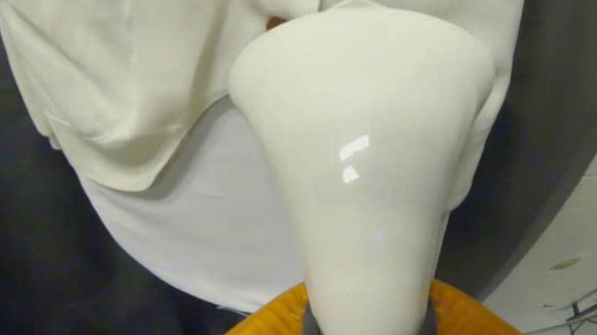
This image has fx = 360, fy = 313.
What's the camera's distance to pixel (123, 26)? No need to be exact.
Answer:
The camera is 16cm from pixel (123, 26).
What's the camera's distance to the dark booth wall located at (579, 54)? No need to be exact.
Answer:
The camera is 11cm from the dark booth wall located at (579, 54).
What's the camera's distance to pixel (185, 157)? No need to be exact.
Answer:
The camera is 22cm from pixel (185, 157).
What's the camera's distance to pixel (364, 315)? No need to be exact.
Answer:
The camera is 10cm from pixel (364, 315).
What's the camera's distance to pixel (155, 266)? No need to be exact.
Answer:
The camera is 35cm from pixel (155, 266).
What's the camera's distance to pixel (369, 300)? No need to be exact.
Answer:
The camera is 10cm from pixel (369, 300).
